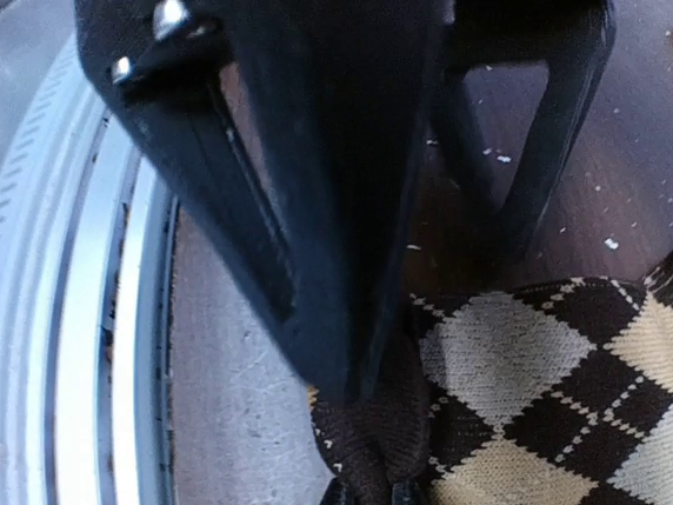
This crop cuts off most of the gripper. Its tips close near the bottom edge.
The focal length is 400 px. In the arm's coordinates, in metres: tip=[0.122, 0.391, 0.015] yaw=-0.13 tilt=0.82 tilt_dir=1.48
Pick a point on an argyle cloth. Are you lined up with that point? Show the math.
Argyle cloth: at (582, 418)
Spot straight below the gripper: (374, 494)
Error right in the picture: about 0.060 m
Error up in the picture: about 0.015 m
Picture right, in the arm's axes = (cos(yaw), sin(yaw)) = (cos(-0.13), sin(-0.13)) = (0.992, -0.130)
Picture up, in the arm's axes = (-sin(yaw), cos(yaw)) = (0.130, 0.992)
Move = error right * picture right + error up * picture up = 0.060 * (0.992, -0.130) + 0.015 * (0.130, 0.992) = (0.061, 0.007) m
New position = tip + move = (0.122, 0.391) + (0.061, 0.007) = (0.183, 0.398) m
Distance to move = sqrt(0.061^2 + 0.007^2) = 0.061 m
Lined up (within 0.02 m)? 0.061 >= 0.02, so no
